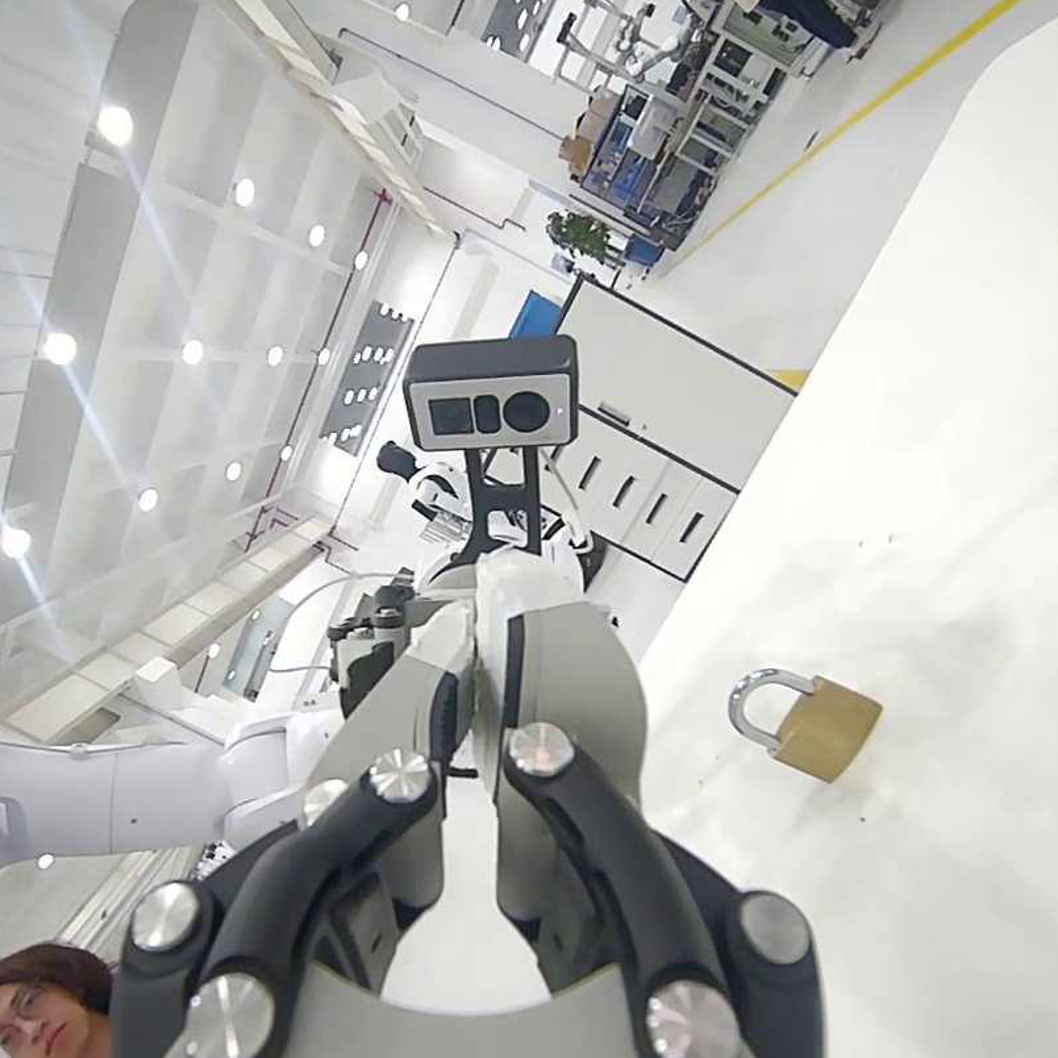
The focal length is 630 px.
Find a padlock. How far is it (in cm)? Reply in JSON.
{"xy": [827, 721], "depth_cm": 28.7}
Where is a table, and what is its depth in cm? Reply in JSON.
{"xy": [1042, 457], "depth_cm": 25.3}
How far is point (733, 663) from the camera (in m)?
0.437
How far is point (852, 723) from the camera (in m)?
0.285
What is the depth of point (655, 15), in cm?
498.3
